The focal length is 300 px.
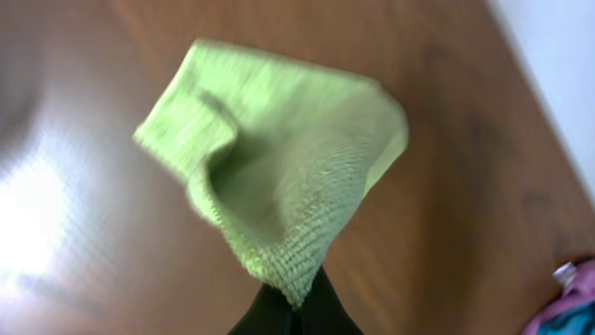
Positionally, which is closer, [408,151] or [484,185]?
[408,151]

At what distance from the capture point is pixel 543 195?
1.341 feet

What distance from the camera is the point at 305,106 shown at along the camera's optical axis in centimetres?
30.5

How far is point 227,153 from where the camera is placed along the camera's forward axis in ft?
0.951

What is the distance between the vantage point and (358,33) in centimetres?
31.6

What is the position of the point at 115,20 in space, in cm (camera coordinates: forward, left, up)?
(25.7, 15.4, 12.5)

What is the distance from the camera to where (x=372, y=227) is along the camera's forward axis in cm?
34.1

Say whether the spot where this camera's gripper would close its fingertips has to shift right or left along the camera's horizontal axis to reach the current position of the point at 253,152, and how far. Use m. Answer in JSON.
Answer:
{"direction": "left", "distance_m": 0.040}

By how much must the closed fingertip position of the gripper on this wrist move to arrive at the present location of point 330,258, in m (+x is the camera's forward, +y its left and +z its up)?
(0.236, -0.039, -0.066)

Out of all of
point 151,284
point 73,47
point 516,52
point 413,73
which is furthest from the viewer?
point 516,52

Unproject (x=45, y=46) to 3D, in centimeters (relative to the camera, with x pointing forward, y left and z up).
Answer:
(24.5, 20.5, 9.8)

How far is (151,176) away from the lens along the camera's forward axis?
274 mm

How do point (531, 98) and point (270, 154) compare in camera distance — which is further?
point (531, 98)

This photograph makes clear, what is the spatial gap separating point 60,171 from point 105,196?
0.133 ft

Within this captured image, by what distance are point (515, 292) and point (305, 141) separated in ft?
1.215

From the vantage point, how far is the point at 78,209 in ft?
0.857

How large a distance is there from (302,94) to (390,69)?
105 mm

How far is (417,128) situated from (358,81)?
91 mm

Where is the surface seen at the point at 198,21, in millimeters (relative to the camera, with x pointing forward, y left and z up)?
(274, 88, 132)

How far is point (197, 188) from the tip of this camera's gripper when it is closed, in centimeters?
21.0

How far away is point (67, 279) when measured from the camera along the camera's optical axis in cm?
26.4

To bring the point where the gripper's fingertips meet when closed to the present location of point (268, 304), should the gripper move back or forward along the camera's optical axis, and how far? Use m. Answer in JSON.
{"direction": "back", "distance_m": 0.032}

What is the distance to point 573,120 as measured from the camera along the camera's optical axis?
392mm

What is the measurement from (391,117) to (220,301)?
0.870 ft

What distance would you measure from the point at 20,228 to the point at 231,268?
7.13 inches

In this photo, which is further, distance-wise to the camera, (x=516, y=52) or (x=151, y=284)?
(x=516, y=52)

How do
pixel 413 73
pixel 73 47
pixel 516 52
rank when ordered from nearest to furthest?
pixel 73 47 → pixel 413 73 → pixel 516 52
